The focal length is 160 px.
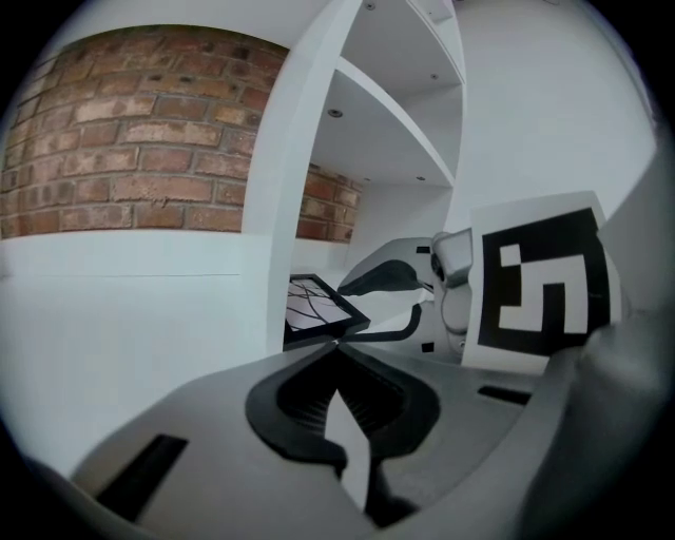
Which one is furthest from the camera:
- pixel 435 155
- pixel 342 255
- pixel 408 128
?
pixel 342 255

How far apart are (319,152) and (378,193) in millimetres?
172

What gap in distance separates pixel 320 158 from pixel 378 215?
17.3 cm

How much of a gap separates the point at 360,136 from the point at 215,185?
30.2 centimetres

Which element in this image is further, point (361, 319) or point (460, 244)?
point (361, 319)

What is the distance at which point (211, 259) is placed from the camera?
24.5 centimetres

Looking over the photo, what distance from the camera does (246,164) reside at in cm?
28.3

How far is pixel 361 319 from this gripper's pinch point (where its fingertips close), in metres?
0.08

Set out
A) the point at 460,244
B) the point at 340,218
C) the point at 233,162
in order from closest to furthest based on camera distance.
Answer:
the point at 460,244
the point at 233,162
the point at 340,218

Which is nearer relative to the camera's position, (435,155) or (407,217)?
(435,155)

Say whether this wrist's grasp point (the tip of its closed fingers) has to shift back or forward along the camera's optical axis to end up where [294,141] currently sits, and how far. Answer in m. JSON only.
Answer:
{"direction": "back", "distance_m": 0.037}

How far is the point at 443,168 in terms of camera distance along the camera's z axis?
17.6 centimetres

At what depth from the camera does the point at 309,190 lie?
0.39 m

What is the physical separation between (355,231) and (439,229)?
0.21 metres

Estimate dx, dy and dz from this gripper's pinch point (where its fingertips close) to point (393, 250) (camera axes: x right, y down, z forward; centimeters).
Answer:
(3.9, -6.8, 1.9)

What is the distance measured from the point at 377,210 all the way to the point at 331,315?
269mm

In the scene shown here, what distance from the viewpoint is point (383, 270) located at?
0.446 feet

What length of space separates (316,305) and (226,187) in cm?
31.5

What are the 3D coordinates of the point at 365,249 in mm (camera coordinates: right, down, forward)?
(67, -44, 380)

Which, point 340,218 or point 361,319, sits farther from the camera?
point 340,218

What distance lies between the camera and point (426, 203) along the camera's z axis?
25.7cm

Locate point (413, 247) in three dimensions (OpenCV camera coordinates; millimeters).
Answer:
(59, -16, 117)

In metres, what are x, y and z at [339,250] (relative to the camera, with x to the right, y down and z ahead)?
(0.004, -0.044, 0.411)

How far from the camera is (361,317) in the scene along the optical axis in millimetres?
190

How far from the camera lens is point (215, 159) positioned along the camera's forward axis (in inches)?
9.58

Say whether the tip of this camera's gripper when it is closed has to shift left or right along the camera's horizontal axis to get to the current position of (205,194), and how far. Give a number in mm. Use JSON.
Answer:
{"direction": "left", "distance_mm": 283}

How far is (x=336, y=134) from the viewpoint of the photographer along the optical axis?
0.519 ft
